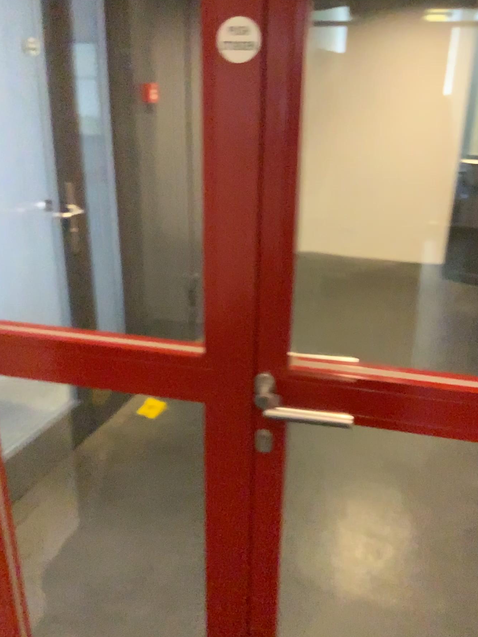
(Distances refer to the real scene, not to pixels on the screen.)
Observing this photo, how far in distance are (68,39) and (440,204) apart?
151 centimetres

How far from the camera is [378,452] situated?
263 centimetres

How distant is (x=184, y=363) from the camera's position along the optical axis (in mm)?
1034

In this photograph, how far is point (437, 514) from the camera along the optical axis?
227 cm

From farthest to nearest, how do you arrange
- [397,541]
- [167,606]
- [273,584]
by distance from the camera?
[397,541] > [167,606] > [273,584]

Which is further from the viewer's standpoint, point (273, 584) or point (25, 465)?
point (25, 465)

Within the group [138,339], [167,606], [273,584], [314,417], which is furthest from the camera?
[167,606]

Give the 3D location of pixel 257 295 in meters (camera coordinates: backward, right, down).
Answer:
(-0.95, 0.03, -0.04)

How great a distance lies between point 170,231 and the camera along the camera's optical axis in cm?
293

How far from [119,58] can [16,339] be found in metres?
1.99

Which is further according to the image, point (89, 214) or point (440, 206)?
point (89, 214)

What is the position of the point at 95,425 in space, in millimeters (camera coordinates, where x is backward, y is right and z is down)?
(-2752, -673, 500)

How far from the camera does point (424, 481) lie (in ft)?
8.04

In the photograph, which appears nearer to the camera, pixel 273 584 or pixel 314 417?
pixel 314 417

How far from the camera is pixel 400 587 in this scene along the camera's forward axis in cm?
194

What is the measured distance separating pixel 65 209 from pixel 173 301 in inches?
36.0

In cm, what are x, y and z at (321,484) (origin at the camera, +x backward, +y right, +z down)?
(-243, 34, 69)

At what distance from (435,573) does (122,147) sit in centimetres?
224

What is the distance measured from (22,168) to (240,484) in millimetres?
1132

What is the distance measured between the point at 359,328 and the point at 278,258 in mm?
3094

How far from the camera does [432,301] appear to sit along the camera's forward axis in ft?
14.4

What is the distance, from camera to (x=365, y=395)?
0.98 meters

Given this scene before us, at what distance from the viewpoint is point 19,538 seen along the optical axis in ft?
6.74
